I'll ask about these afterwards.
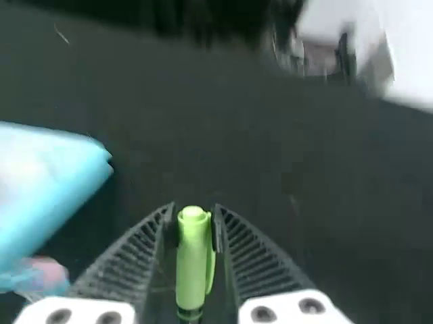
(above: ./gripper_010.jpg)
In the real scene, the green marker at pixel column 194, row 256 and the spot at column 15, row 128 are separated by 23.6 centimetres, point to point.
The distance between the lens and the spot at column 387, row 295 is 26.0 centimetres.
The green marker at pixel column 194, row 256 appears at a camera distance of 12.7 centimetres.
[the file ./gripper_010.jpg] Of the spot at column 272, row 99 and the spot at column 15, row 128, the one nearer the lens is the spot at column 15, row 128.
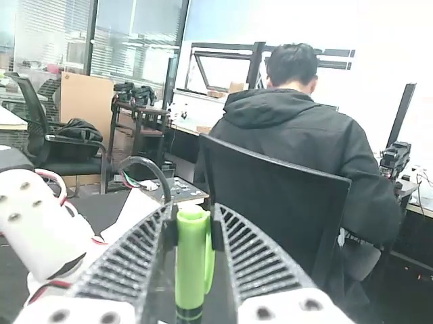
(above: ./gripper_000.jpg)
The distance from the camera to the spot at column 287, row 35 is 228.5 centimetres.
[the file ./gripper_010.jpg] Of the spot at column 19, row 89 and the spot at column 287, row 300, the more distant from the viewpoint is the spot at column 19, row 89.
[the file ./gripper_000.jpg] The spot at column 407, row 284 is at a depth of 128.3 centimetres.
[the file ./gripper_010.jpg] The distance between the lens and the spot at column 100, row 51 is 35.9 centimetres.
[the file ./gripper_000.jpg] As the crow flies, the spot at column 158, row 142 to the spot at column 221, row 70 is 103.4 centimetres.
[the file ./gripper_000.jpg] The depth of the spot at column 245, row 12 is 258.0 centimetres.
